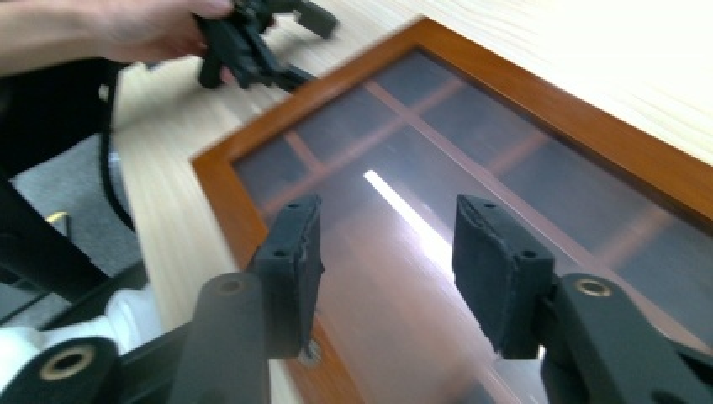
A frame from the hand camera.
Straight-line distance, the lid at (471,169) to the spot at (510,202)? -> 34mm
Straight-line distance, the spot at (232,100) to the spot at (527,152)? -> 280mm
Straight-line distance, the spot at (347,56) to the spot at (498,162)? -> 201mm
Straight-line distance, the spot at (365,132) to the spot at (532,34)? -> 176mm
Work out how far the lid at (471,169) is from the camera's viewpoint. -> 246mm
